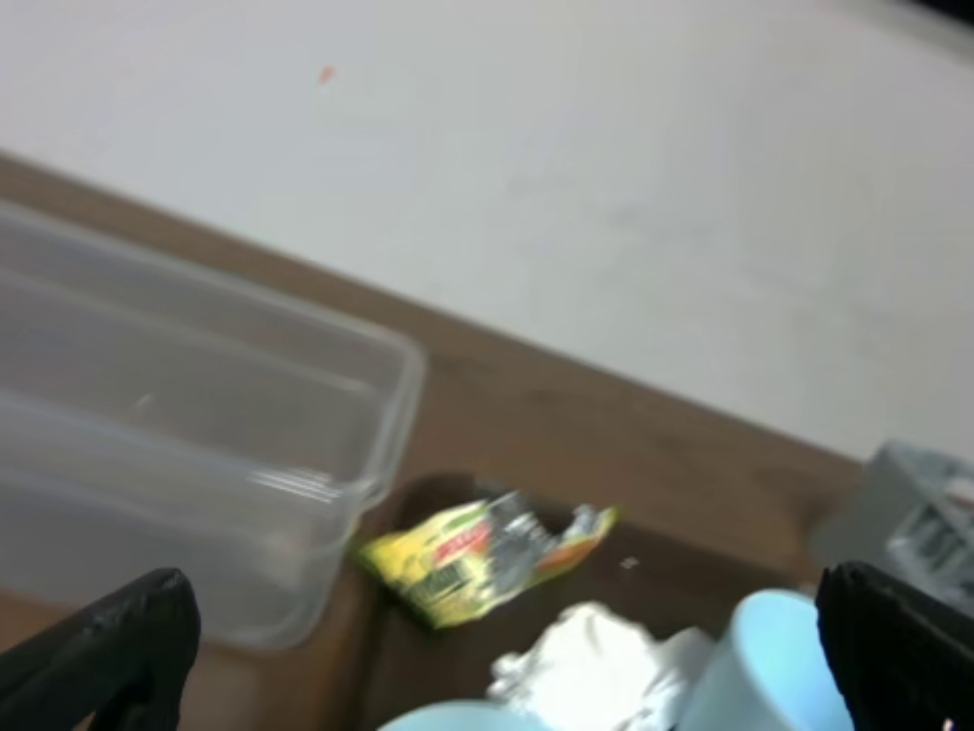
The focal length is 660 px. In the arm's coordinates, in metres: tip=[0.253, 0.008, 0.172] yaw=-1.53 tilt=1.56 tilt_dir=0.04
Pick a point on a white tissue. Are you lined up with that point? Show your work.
White tissue: at (597, 679)
Going straight down, the gripper lands: below the picture
Offset right in the picture ≈ 0.103 m
Offset up in the picture ≈ 0.129 m
Picture right, in the arm's axes = (cos(yaw), sin(yaw)) = (cos(-1.53), sin(-1.53)) = (0.041, -0.999)
Picture up, in the arm's axes = (-sin(yaw), cos(yaw)) = (0.999, 0.041)
Move = offset right · picture right + offset up · picture up = 0.103 · (0.041, -0.999) + 0.129 · (0.999, 0.041) = (0.133, -0.098) m
Target = tip + move = (0.253, 0.008) + (0.133, -0.098) = (0.386, -0.090) m
Distance to move = √(0.133² + (-0.098)²) = 0.165 m
Lined up (within 0.02 m)? 0.165 ≥ 0.02, so no
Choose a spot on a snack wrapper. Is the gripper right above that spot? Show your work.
Snack wrapper: at (457, 565)
Going straight down, the gripper lands: below the picture
Offset right in the picture ≈ 0.034 m
Offset up in the picture ≈ 0.173 m
Picture right, in the arm's axes = (cos(yaw), sin(yaw)) = (cos(-1.53), sin(-1.53)) = (0.041, -0.999)
Picture up, in the arm's axes = (-sin(yaw), cos(yaw)) = (0.999, 0.041)
Move = offset right · picture right + offset up · picture up = 0.034 · (0.041, -0.999) + 0.173 · (0.999, 0.041) = (0.174, -0.027) m
Target = tip + move = (0.253, 0.008) + (0.174, -0.027) = (0.427, -0.019) m
Distance to move = √(0.174² + (-0.027)²) = 0.176 m
Lined up (within 0.02 m)? 0.176 ≥ 0.02, so no
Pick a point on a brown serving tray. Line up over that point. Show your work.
Brown serving tray: at (670, 585)
Going straight down, the gripper lands: below the picture
Offset right in the picture ≈ 0.170 m
Offset up in the picture ≈ 0.222 m
Picture right, in the arm's axes = (cos(yaw), sin(yaw)) = (cos(-1.53), sin(-1.53)) = (0.041, -0.999)
Picture up, in the arm's axes = (-sin(yaw), cos(yaw)) = (0.999, 0.041)
Move = offset right · picture right + offset up · picture up = 0.170 · (0.041, -0.999) + 0.222 · (0.999, 0.041) = (0.229, -0.161) m
Target = tip + move = (0.253, 0.008) + (0.229, -0.161) = (0.482, -0.153) m
Distance to move = √(0.229² + (-0.161)²) = 0.280 m
Lined up already (within 0.02 m)? 0.280 ≥ 0.02, so no
